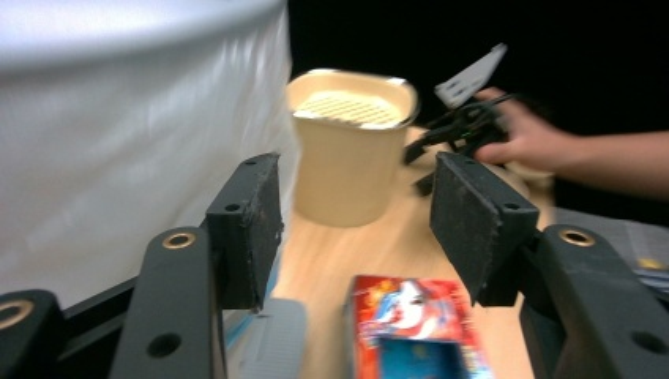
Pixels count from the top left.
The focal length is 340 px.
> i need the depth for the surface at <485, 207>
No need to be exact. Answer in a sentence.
The estimated depth of the surface at <485, 207> from the camera is 8 centimeters.
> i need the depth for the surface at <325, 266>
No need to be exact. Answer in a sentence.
The estimated depth of the surface at <325, 266> from the camera is 34 centimeters.
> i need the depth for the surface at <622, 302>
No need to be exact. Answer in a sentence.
The estimated depth of the surface at <622, 302> from the camera is 6 centimeters.
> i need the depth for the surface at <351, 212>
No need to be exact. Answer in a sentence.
The estimated depth of the surface at <351, 212> from the camera is 38 centimeters.
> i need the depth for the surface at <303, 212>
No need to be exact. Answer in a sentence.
The estimated depth of the surface at <303, 212> from the camera is 39 centimeters.
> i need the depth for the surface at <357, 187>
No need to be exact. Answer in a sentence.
The estimated depth of the surface at <357, 187> from the camera is 36 centimeters.
